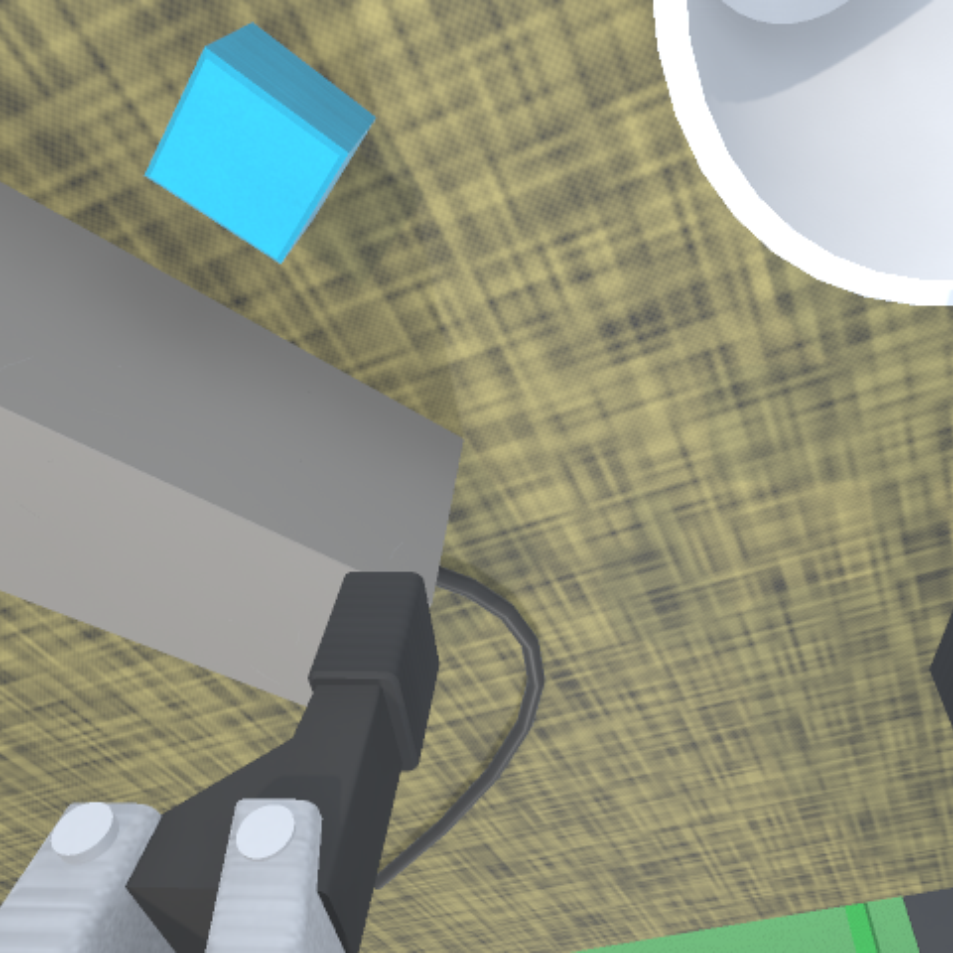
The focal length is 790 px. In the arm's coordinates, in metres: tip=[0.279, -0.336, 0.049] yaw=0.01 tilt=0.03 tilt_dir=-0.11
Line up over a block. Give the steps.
Block: at (259, 139)
Going straight down, the gripper lands at: (630, 236)
Gap right in the image ≈ -0.073 m
Gap up in the image ≈ 0.031 m
Image right, in the arm's axes = (cos(yaw), sin(yaw)) = (cos(0.01), sin(0.01)) = (1.000, 0.010)
Image up, in the arm's axes = (-sin(yaw), cos(yaw)) = (-0.010, 1.000)
Move = gap right × image right + gap up × image up = -0.073 × (1.000, 0.010) + 0.031 × (-0.010, 1.000) = (-0.073, 0.030) m
Goal = tip + move = (0.279, -0.336) + (-0.073, 0.030) = (0.206, -0.306) m
Distance to move = √((-0.073)² + 0.030²) = 0.079 m
Lined up before moving (within 0.02 m)? 0.079 ≥ 0.02, so no
